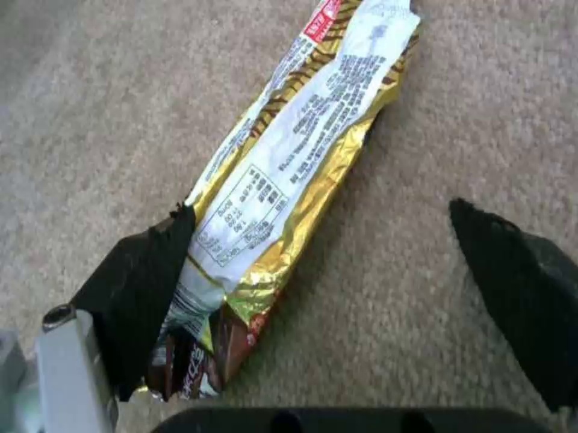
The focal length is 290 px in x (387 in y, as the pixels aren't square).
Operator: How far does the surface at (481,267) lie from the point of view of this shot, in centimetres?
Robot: about 9.7 cm
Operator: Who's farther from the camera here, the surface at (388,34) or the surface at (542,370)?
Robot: the surface at (388,34)
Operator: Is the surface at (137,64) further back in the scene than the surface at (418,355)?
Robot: yes
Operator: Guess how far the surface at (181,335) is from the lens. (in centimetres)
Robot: about 11.8 cm
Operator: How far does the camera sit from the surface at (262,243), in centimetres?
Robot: about 11.8 cm
